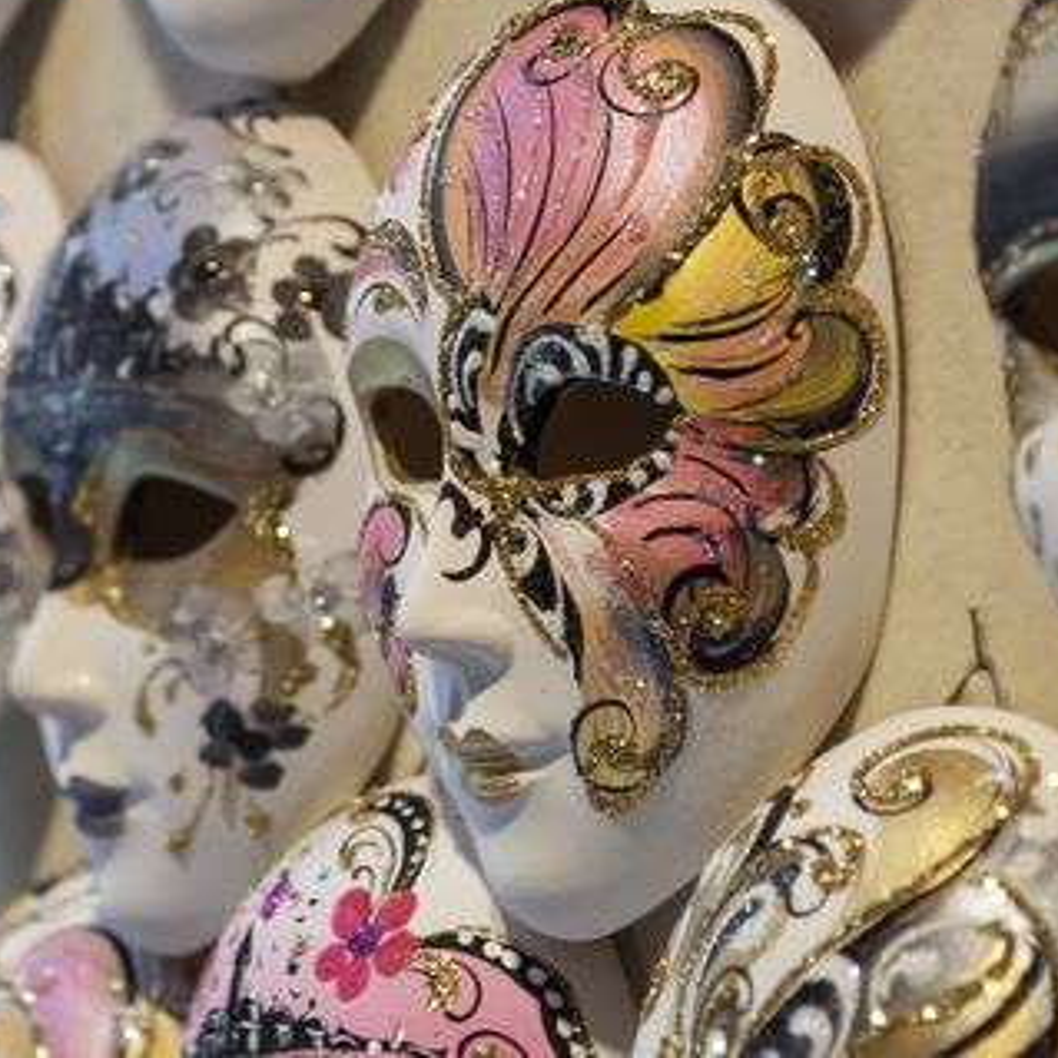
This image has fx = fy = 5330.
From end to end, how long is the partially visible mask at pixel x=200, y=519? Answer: I'd put the partially visible mask at pixel x=200, y=519 at 22 centimetres.
